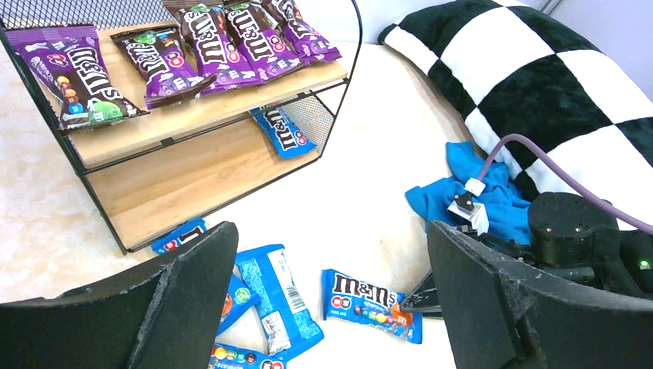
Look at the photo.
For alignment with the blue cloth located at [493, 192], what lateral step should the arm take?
That's 250 millimetres right.

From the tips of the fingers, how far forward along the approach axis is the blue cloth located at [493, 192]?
Roughly 242 millimetres ahead of the tips.

